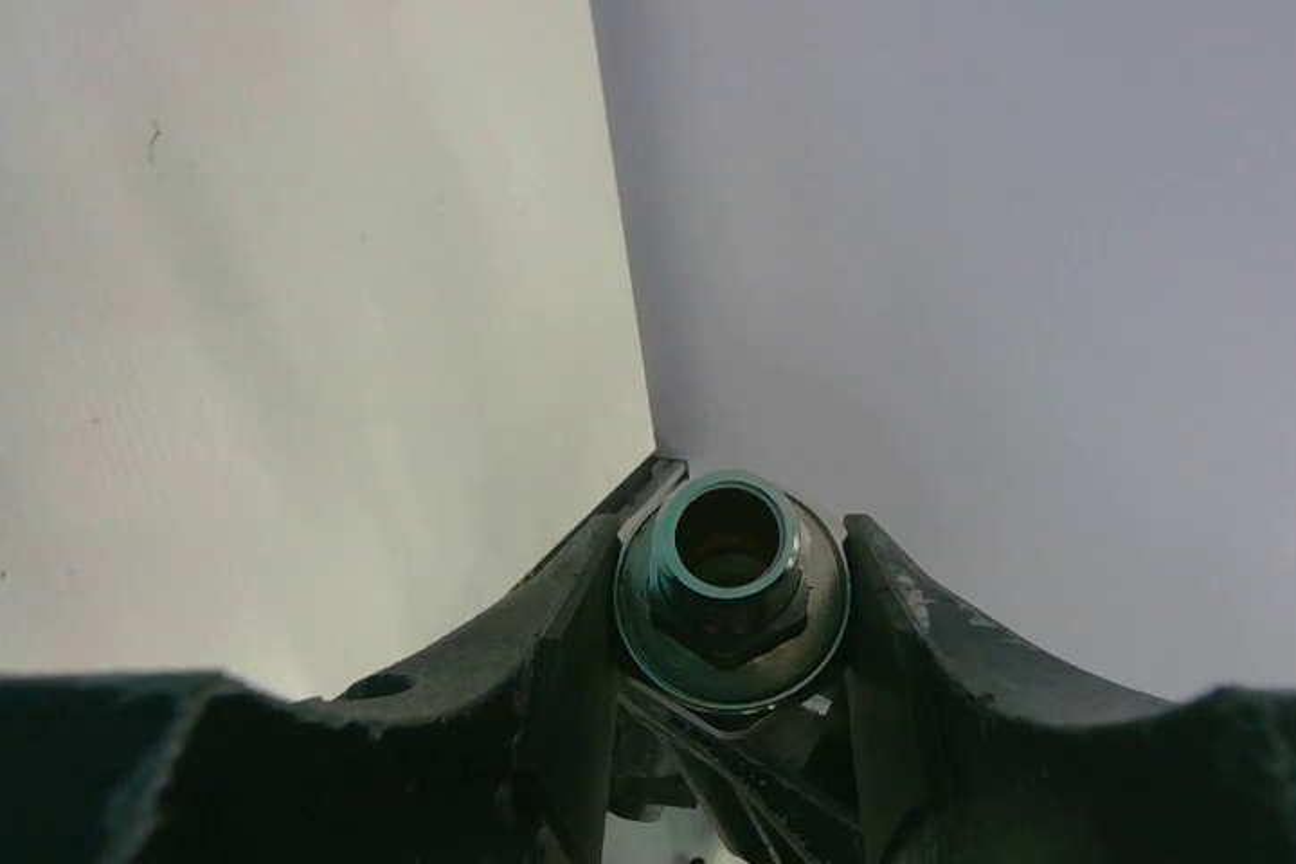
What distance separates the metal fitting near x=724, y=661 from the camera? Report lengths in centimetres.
About 11.9 cm
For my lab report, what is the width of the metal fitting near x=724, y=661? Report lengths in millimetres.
About 36 mm
